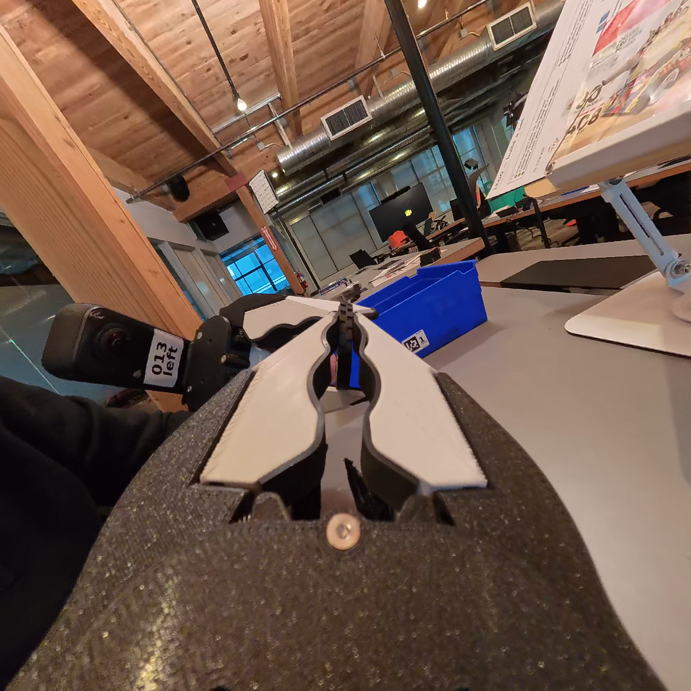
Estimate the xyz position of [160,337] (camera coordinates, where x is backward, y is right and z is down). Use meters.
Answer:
(-0.209, -0.134, -0.006)

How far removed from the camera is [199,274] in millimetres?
4859

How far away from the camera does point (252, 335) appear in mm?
204

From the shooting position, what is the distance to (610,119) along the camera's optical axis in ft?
0.863

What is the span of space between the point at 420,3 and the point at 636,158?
5.120m

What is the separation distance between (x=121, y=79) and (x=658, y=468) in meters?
4.354

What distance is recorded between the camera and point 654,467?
0.589 ft

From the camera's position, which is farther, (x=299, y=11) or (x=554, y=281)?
(x=299, y=11)

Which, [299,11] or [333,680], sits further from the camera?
[299,11]

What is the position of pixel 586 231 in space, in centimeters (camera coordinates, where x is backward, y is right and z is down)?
(-216.5, 179.7, -84.8)

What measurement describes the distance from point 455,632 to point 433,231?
16.404ft

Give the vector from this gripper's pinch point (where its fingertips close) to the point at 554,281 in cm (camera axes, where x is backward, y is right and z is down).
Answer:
(-34.0, 35.4, -9.4)

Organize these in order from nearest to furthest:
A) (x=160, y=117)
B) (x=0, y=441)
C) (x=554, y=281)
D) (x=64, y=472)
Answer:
(x=0, y=441)
(x=64, y=472)
(x=554, y=281)
(x=160, y=117)

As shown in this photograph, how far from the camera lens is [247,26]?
2.925 m

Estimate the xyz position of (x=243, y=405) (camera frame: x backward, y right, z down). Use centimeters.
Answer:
(-8.2, -2.9, 1.7)

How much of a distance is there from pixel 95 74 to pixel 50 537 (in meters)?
4.054

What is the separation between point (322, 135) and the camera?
4.314m

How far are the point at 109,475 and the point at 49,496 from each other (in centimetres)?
8.5

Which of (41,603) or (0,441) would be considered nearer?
(41,603)

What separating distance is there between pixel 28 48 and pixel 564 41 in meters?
3.803

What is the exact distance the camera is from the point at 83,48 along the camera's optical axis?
2389 millimetres

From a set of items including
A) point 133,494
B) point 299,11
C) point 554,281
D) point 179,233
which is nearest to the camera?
point 133,494

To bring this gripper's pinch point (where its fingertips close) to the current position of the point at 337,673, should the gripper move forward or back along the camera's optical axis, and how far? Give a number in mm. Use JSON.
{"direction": "back", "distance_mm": 115}

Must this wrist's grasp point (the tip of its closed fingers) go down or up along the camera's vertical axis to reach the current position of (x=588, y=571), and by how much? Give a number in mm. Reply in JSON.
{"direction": "down", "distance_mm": 54}

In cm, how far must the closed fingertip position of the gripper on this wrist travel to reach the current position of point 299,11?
459.0

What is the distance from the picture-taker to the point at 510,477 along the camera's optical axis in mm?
64

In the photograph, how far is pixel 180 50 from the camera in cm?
284.7
